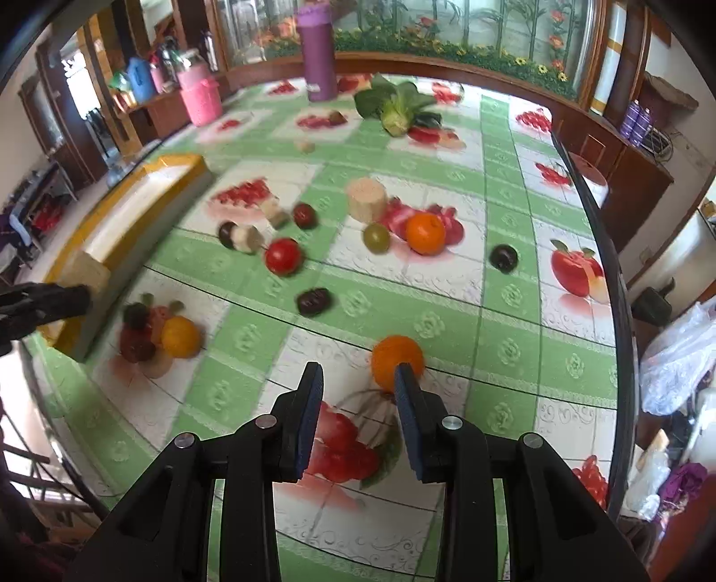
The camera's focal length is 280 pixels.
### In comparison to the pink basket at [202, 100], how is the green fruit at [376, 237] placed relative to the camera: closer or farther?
Closer.

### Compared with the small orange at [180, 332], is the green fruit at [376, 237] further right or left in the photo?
Right.

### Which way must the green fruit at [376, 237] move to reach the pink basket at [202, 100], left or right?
Left.

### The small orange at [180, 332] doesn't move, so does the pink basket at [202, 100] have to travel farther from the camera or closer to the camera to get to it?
Closer.

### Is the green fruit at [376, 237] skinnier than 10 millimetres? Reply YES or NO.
NO.

